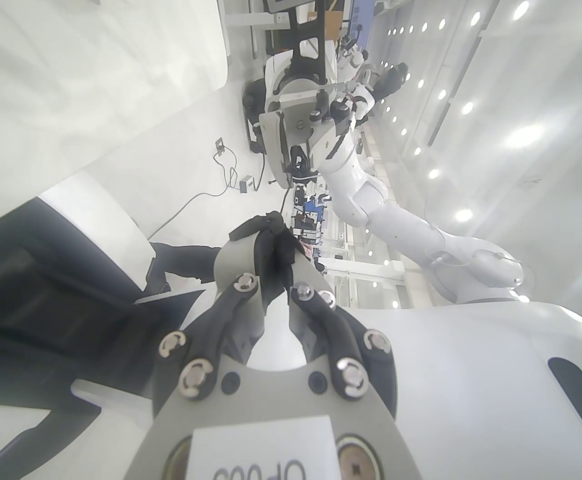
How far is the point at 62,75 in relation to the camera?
0.179 m

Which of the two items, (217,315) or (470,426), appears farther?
(470,426)

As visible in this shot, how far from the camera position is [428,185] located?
526.9 centimetres

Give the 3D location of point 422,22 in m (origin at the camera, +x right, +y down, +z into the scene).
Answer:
(3.434, -5.194, 4.872)

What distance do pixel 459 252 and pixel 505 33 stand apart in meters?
6.240

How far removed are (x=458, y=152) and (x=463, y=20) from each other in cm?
262.7

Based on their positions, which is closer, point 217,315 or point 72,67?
point 217,315

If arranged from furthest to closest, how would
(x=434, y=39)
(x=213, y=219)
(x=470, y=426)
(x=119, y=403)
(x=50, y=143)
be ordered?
(x=434, y=39), (x=213, y=219), (x=119, y=403), (x=470, y=426), (x=50, y=143)

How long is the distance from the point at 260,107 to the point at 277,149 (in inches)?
86.29

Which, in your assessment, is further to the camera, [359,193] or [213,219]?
[213,219]

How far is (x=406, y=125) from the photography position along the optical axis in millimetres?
5689

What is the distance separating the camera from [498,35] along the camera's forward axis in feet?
12.368

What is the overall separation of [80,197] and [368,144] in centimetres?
741.1

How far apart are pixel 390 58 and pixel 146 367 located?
7941mm

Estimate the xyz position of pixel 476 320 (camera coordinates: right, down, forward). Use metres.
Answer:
(0.274, 0.114, 0.282)

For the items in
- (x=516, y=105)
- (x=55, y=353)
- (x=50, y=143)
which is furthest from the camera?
(x=516, y=105)

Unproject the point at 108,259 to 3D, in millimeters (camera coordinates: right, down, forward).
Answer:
(-466, 57, 552)

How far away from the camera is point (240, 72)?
1872 millimetres

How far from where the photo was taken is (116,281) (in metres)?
0.577

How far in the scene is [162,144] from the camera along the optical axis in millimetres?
1141

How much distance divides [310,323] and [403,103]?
24.953ft

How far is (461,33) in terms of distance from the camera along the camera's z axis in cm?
427.7

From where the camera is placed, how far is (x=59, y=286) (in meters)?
0.475
